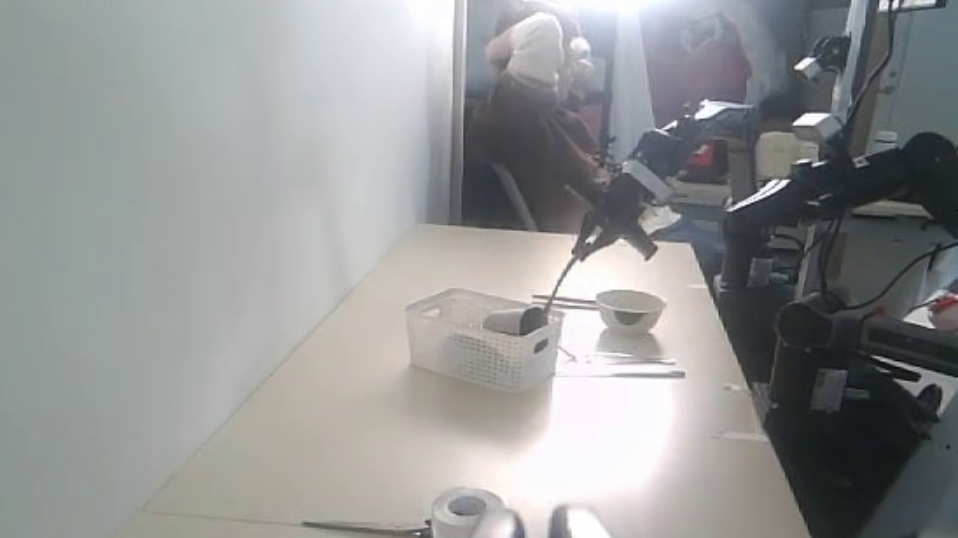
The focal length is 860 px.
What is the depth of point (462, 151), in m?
2.08
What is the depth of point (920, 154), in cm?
93.9
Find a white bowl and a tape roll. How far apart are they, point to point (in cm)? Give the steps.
White bowl: pixel (631, 311), depth ≈ 126.9 cm
Tape roll: pixel (460, 509), depth ≈ 77.5 cm
Difference across the image ≈ 29.8 cm
Depth difference = 126.9 - 77.5 = 49.4 cm
Straight-line distance = √(difference across the image² + depth difference²) = √(29.8² + 49.4²) = 57.7 cm
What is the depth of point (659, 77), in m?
3.11
